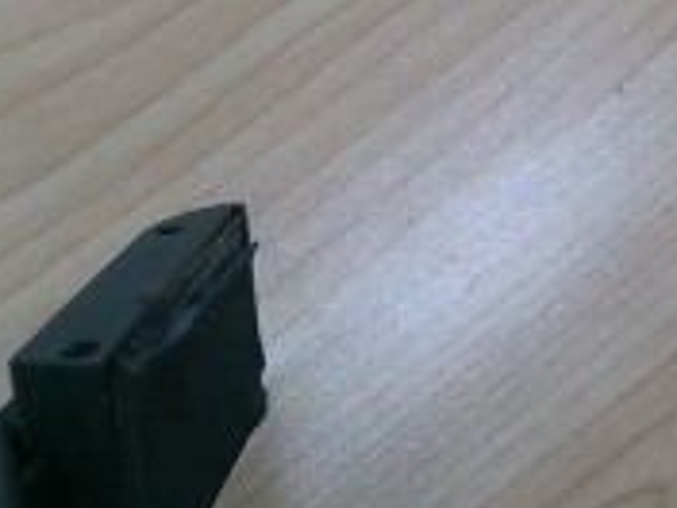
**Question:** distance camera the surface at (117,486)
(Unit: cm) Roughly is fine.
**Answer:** about 7 cm

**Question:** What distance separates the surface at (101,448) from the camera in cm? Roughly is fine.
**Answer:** about 7 cm

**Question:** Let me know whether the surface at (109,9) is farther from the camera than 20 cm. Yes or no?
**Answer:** no

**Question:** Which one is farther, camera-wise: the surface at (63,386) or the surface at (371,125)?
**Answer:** the surface at (371,125)

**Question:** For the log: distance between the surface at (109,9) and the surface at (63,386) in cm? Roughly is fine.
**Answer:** about 10 cm

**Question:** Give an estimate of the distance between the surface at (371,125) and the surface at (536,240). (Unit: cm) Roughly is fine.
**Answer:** about 3 cm

